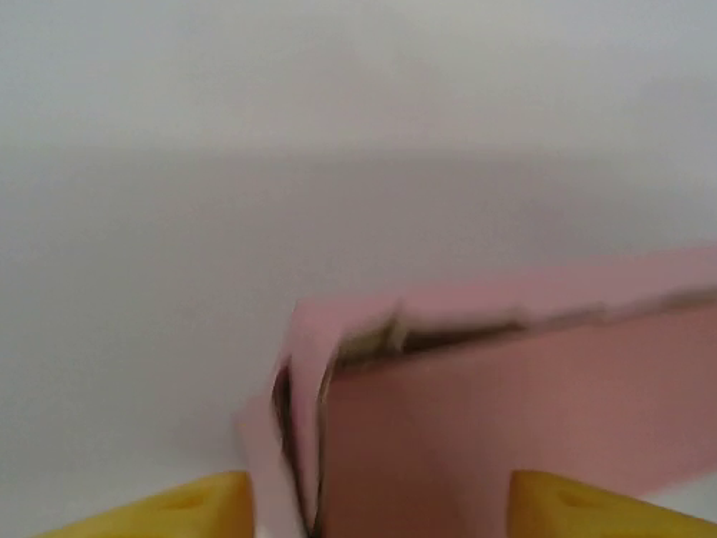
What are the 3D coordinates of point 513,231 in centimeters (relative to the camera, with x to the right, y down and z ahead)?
(6.7, -1.6, 24.0)

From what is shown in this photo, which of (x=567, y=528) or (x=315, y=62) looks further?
(x=315, y=62)

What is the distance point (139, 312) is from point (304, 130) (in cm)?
9.5

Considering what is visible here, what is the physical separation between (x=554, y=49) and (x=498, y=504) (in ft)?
0.799

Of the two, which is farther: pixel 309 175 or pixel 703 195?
pixel 703 195

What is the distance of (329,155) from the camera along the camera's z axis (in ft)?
0.750

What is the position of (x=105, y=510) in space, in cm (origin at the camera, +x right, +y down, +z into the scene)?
(-7.8, 7.4, 17.1)

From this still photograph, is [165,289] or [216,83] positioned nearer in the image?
[165,289]

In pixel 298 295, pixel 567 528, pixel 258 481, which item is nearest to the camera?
pixel 567 528

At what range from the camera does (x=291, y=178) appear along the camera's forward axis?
0.221 m

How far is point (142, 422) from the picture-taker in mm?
181

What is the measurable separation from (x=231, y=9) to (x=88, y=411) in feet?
0.550

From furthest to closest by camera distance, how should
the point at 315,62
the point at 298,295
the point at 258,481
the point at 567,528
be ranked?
the point at 315,62, the point at 298,295, the point at 258,481, the point at 567,528

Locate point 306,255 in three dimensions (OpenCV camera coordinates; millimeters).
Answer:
(-19, -5, 213)

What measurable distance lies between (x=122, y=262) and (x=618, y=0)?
286 millimetres

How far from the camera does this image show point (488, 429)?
107 millimetres

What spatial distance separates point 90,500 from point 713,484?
0.780 feet

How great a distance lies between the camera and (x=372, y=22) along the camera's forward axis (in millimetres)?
255

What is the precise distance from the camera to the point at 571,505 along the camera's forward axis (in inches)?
2.96

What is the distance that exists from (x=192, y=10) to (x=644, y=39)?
0.232 m

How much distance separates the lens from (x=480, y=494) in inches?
4.09

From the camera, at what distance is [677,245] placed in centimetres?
26.1

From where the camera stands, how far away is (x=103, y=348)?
185mm
